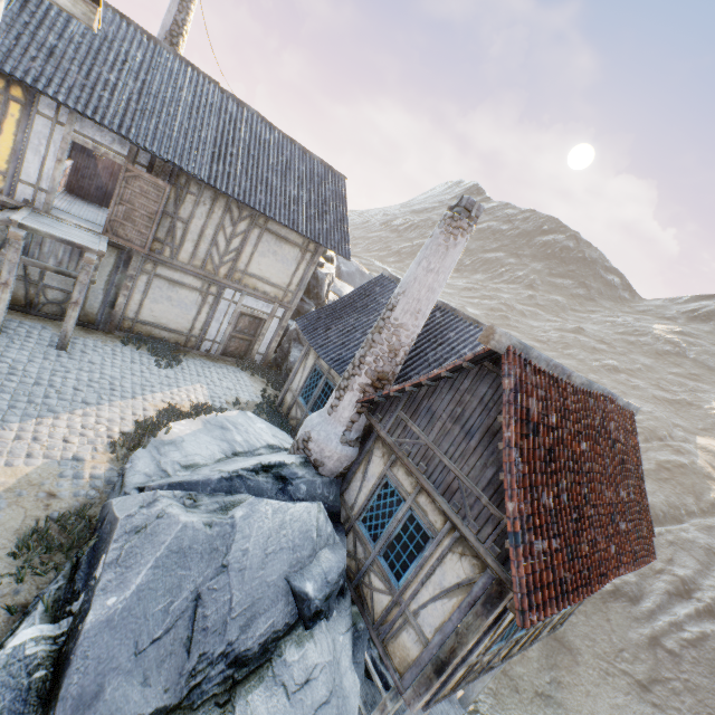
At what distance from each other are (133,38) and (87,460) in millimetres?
12251

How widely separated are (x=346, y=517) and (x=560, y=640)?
21833mm

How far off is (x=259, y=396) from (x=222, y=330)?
3.02 metres

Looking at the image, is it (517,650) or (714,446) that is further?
(714,446)

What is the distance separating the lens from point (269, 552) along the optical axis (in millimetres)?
5973

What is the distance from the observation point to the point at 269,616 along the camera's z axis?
219 inches

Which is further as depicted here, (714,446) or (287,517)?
(714,446)

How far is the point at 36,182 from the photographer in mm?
9438

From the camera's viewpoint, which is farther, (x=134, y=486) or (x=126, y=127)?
(x=126, y=127)

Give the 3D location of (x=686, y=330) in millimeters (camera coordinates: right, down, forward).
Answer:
(68276, -5680, 74188)

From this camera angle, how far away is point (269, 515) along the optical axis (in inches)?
246

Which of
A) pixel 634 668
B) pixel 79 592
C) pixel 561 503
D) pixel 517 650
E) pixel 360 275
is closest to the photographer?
pixel 79 592

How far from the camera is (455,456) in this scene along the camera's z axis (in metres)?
6.23

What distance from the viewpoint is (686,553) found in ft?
87.5

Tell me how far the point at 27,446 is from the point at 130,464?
71.5 inches

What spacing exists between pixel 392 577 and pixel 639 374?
6558 cm

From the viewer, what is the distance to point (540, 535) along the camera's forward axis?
5418 millimetres

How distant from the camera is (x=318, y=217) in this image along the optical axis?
1391cm

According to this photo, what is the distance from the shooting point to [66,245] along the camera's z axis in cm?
894

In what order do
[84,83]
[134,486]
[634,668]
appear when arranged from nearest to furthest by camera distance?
[134,486] → [84,83] → [634,668]

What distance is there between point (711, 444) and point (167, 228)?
58766 mm

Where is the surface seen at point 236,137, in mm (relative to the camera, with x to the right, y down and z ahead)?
(-4161, -7537, 12273)

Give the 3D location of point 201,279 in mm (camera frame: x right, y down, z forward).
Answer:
(-5493, -2737, 12602)
